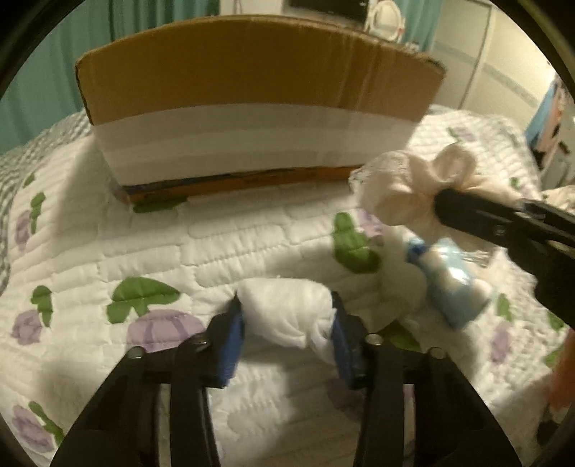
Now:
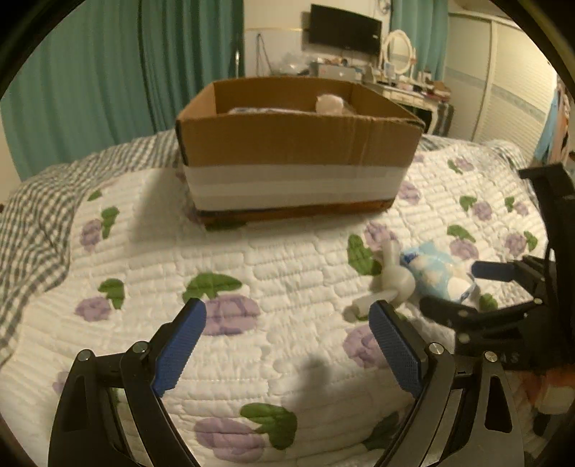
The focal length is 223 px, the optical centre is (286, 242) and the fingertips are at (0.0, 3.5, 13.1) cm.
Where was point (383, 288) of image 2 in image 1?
[383, 293]
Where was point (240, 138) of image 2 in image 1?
[163, 65]
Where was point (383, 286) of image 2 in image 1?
[382, 290]
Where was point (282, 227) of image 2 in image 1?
[238, 203]
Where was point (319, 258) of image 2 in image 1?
[291, 250]
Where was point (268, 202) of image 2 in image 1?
[215, 166]
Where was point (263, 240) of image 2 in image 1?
[208, 224]
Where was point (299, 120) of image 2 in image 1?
[261, 29]
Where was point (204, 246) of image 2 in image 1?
[129, 238]
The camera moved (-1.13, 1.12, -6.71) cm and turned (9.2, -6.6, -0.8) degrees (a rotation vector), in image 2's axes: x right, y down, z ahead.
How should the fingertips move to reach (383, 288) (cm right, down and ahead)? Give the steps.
Match in image 1: (383, 293)
Lens distortion: small
Corrected for the turn = (383, 293) rotated by (-9.2, 6.6, 0.8) degrees = (421, 339)
Disparity in y = 339 - 288 = 51 px
Pixels from centre = 339 - 242 = 97 px
Depth = (focal length * move down - pixels from centre * move ahead) / disparity = (223 * 1.12 - 97 * (-6.71)) / 51 = (249.76 - (-650.87)) / 51 = 900.63 / 51 = 17.7 cm
Right of the camera: about 8.5 cm
Down from the camera: about 4.0 cm
Offset = (right, down, depth) - fingertips = (8.5, 4.0, 17.7) - (0.0, 3.5, 13.1) = (8.5, 0.5, 4.6) cm
Between the fingers? no
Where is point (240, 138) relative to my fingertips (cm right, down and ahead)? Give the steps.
Match in image 1: (163, 65)
Lens distortion: too large to triangulate
Depth by eye: about 14.1 cm
Right of the camera: about -3.2 cm
Down from the camera: about -7.3 cm
Offset = (right, down, depth) - fingertips = (-3.2, -7.3, 14.1) - (0.0, 3.5, 13.1) = (-3.2, -10.8, 1.0) cm
Between the fingers? no
